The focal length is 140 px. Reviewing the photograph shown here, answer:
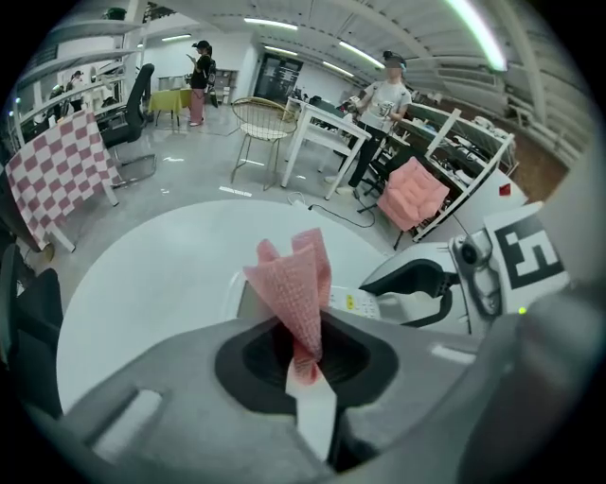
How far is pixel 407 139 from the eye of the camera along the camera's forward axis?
2.094 meters

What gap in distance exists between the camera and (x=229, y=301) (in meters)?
0.124

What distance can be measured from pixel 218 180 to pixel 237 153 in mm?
626

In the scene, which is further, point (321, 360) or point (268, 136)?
point (268, 136)

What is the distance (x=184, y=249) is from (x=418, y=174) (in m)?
1.874

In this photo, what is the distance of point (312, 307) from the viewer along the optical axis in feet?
0.249

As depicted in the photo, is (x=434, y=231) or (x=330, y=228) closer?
(x=330, y=228)

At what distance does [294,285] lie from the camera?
0.234ft

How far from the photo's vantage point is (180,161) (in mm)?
1149

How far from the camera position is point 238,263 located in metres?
0.149

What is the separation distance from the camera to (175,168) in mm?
1063

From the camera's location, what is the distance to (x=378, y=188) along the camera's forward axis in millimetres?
2030

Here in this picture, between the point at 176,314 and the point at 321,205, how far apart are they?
1.416 meters

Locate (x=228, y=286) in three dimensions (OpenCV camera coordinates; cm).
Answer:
(-7.4, 5.0, 13.1)

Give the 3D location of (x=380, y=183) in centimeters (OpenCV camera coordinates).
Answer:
(122.7, -85.3, 202.2)

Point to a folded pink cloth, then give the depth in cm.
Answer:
(295,279), 7.2 cm

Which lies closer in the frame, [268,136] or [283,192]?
[268,136]

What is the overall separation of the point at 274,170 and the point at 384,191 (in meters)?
1.220
